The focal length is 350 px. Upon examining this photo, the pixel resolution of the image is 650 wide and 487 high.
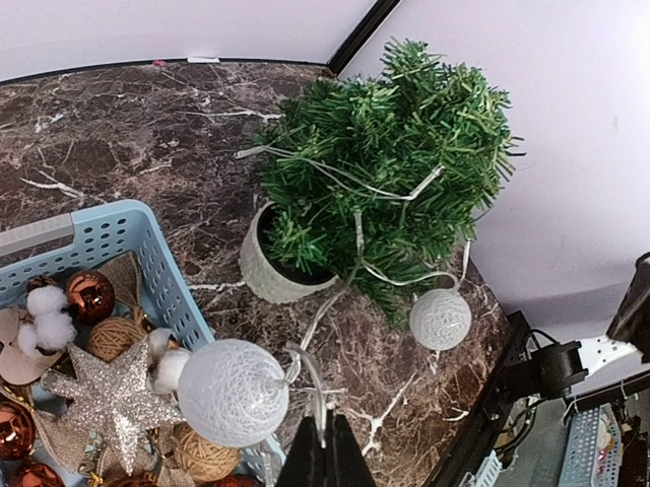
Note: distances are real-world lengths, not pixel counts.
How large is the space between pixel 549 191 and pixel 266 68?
1.958ft

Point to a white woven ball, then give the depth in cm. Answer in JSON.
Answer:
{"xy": [235, 394], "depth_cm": 12.5}

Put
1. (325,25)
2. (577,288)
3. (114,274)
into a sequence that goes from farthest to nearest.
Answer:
(325,25), (577,288), (114,274)

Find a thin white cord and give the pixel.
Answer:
(360, 238)

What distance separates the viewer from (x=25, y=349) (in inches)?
7.37

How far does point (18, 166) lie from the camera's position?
272mm

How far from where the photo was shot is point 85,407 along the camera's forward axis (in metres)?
0.189

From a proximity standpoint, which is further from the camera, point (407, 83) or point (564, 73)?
point (564, 73)

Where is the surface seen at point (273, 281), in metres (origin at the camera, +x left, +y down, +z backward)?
(0.040, 0.034, -0.326)

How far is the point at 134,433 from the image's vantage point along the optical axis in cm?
19.5

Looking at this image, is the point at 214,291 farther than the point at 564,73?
No

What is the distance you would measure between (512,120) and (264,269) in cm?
56.8

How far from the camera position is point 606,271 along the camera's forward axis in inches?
20.70

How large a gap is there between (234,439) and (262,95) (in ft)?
1.765

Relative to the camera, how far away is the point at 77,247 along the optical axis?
0.237m

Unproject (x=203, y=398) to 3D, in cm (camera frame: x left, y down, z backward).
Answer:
(4.4, 6.0, -12.3)

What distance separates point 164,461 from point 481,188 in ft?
1.036

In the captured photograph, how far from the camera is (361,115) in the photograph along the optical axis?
7.18 inches

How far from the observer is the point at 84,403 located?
7.48 inches
